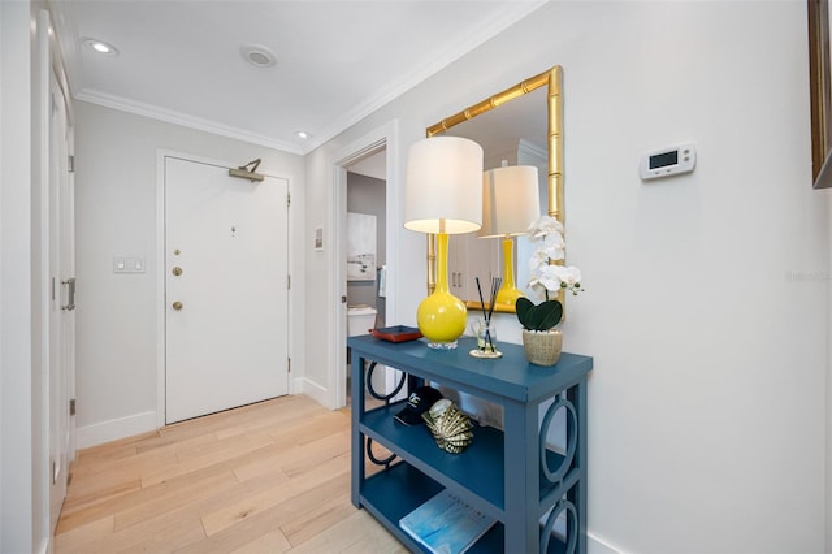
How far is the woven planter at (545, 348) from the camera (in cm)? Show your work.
Edges: (522, 345), (562, 345)
Real span ≈ 13.6 cm
Apparent span = 562 - 522 = 40 px
Focal length ≈ 350 px
Depth = focal length × real span / apparent span = 350 × 13.6 / 40 = 119.0 cm
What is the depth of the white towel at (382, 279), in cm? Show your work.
Edges: (382, 265), (381, 297)
Real span ≈ 35.7 cm
Apparent span = √((382 - 381)² + (297 - 265)²) = 32 px
Depth = focal length × real span / apparent span = 350 × 35.7 / 32 = 390.5 cm
